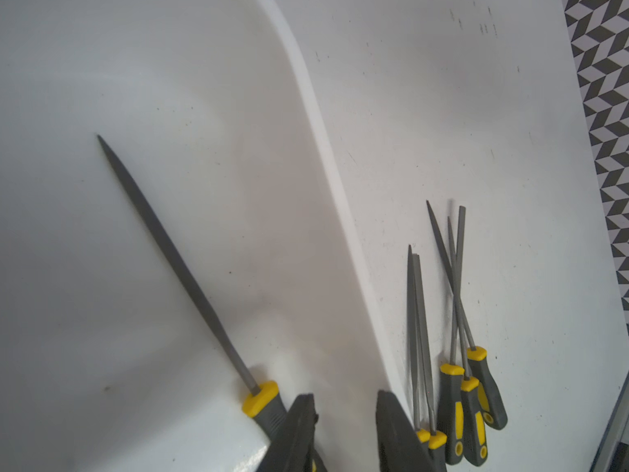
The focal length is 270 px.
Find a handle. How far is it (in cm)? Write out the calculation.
Position in the image: (495, 418)
Opposite edges: (474, 349), (499, 429)
Apparent span = sqrt((499 - 474)^2 + (429 - 349)^2) = 84 px
Actual span ≈ 6.4 cm
Depth = focal length * actual span / apparent span = 270 * 6.4 / 84 = 20.6 cm
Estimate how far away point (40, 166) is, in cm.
10.2
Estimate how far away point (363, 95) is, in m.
0.201
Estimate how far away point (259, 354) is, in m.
0.138
